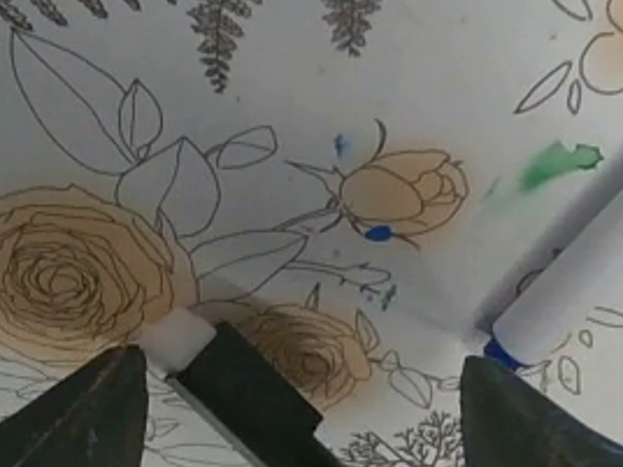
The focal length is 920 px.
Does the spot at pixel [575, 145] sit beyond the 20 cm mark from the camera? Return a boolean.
false
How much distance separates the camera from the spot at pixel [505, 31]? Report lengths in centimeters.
Depth: 12.5 cm.
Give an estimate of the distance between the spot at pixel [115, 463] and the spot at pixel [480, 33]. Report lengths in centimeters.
They're about 7.8 cm apart.
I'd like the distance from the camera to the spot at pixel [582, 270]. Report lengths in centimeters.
It's roughly 14.3 cm from the lens.
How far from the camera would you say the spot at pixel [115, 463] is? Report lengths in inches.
5.0 in from the camera.
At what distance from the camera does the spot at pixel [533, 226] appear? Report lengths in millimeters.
I'd estimate 145 mm.
